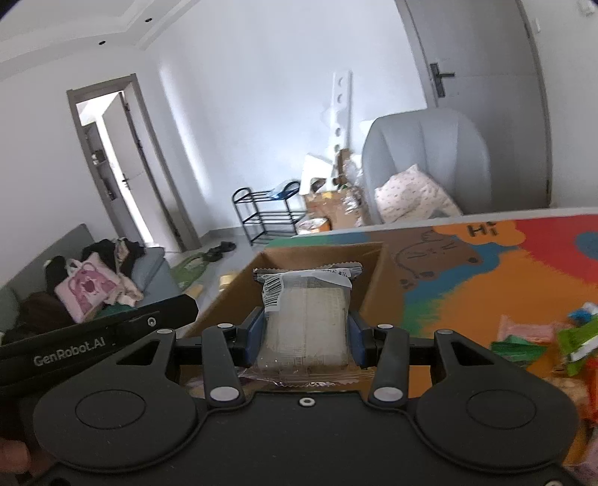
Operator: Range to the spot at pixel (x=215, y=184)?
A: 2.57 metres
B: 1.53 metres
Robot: A: 2.57 metres
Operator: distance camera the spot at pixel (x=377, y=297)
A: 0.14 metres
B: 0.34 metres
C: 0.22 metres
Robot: C: 0.22 metres
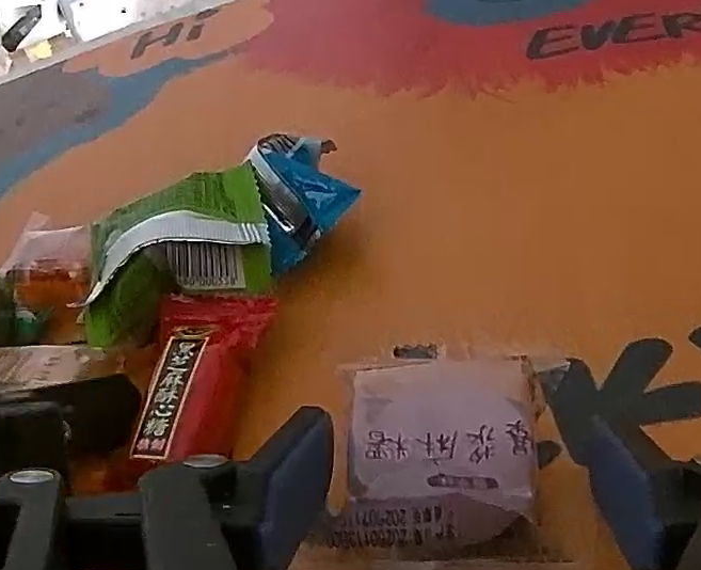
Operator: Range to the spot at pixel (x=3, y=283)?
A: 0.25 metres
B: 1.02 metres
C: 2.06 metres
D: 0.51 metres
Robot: A: 0.25 metres
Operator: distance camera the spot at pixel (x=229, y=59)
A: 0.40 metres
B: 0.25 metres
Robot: A: 0.40 metres
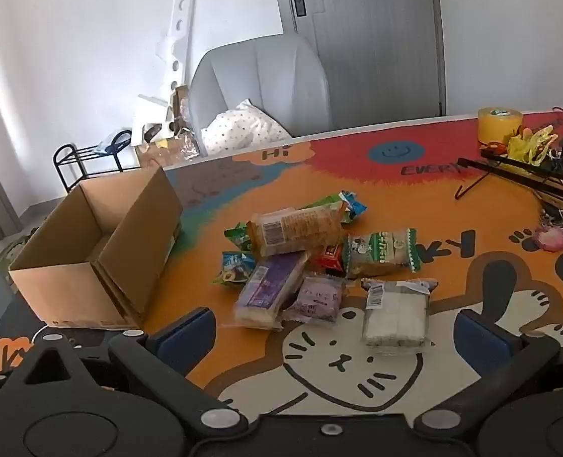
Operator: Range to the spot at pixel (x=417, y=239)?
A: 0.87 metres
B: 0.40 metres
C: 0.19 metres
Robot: B: 0.40 metres
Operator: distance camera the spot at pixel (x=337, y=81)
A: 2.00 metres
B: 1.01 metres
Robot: A: 2.00 metres
